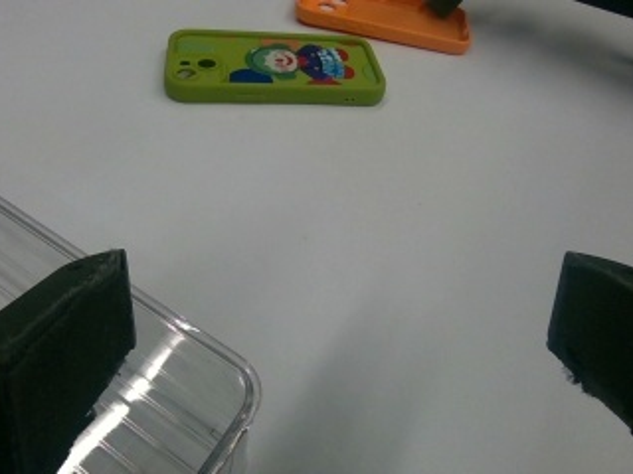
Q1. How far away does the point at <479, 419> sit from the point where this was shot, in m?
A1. about 0.178 m

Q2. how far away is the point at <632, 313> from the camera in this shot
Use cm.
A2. about 7.1 cm

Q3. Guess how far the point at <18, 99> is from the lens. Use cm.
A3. about 25.7 cm

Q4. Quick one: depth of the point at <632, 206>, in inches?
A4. about 10.9 in

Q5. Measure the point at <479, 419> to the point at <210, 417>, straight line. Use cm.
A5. about 10.9 cm

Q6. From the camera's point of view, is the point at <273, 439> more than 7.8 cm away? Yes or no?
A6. yes

